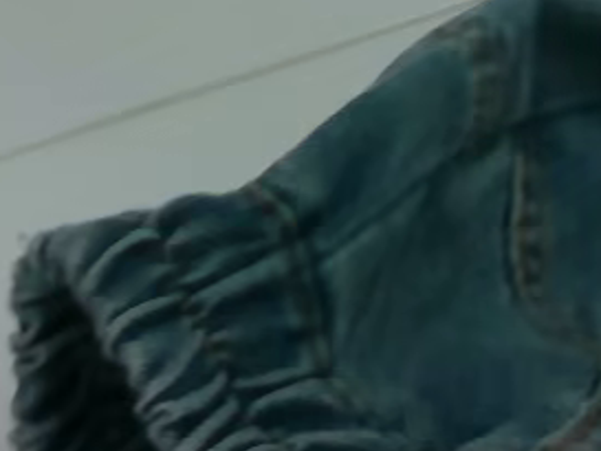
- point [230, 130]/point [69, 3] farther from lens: Point [69, 3]
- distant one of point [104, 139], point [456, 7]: Point [456, 7]
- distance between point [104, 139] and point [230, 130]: 3.8 cm
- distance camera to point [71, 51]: 45.6 cm
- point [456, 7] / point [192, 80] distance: 9.9 cm
